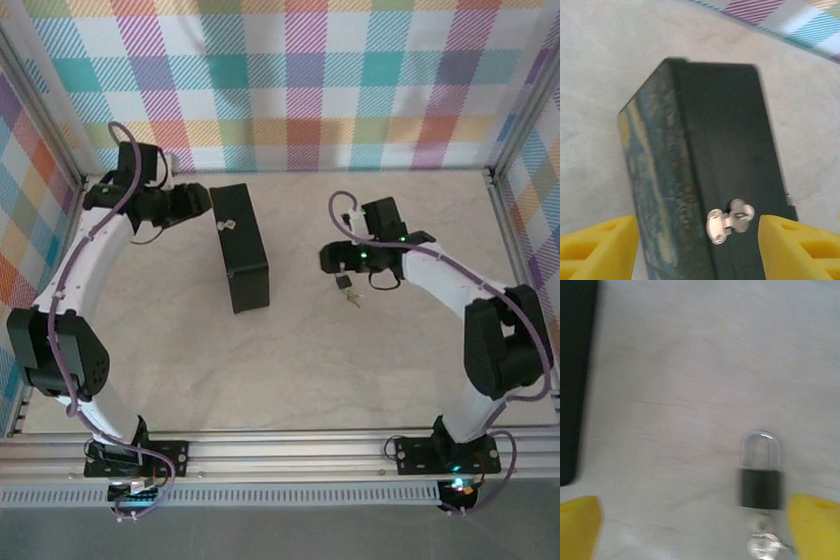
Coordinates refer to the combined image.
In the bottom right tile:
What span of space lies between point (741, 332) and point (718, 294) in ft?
0.155

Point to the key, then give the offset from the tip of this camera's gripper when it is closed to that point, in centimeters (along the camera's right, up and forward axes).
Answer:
[763,545], offset (5.1, -6.2, 8.5)

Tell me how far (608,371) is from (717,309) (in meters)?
0.131

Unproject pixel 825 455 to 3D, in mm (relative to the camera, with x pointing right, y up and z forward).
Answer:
(93, -26, 173)

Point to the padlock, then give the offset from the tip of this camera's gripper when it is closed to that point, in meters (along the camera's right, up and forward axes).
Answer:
(761, 481), offset (0.048, -0.010, 0.078)

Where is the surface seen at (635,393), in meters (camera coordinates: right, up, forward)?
(-0.066, 0.027, 0.232)

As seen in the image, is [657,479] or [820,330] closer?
[820,330]

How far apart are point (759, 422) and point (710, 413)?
0.043m

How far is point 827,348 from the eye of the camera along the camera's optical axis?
0.599 feet

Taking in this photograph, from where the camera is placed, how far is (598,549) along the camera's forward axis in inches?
8.68

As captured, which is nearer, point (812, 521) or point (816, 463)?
point (812, 521)

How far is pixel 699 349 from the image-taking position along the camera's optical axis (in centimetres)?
21.6

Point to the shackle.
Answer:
(761, 446)

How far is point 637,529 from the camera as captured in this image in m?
0.211

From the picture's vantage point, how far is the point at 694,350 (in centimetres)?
21.8

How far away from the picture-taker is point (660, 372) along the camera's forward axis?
22.6 cm

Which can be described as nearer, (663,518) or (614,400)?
(663,518)

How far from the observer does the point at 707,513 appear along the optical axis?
19.3cm

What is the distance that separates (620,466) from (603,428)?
4.6cm

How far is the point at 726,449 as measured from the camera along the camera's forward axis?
0.643ft
